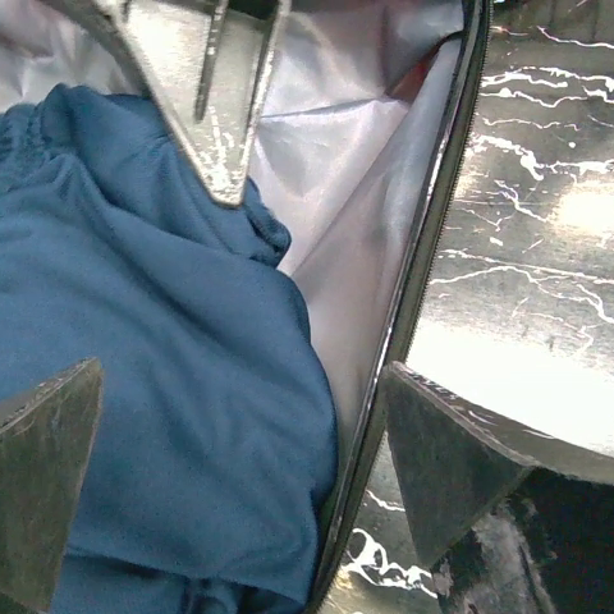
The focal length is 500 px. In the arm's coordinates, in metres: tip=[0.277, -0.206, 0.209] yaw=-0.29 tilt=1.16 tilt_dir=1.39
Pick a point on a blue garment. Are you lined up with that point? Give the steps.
Blue garment: pixel (83, 243)
Spot straight below the gripper: (274, 398)
Error right in the picture ≈ -0.077 m
Error up in the picture ≈ 0.064 m
Picture right, in the arm's axes = (cos(yaw), sin(yaw)) = (cos(-0.29), sin(-0.29)) = (0.958, -0.286)
Picture up, in the arm's axes = (-sin(yaw), cos(yaw)) = (0.286, 0.958)
Move = error right × picture right + error up × picture up = -0.077 × (0.958, -0.286) + 0.064 × (0.286, 0.958) = (-0.055, 0.083) m
New position = tip + move = (0.277, -0.206) + (-0.055, 0.083) = (0.222, -0.123) m
Length of the move = √((-0.055)² + 0.083²) = 0.100 m
Lined up (within 0.02 m)? 0.100 ≥ 0.02, so no
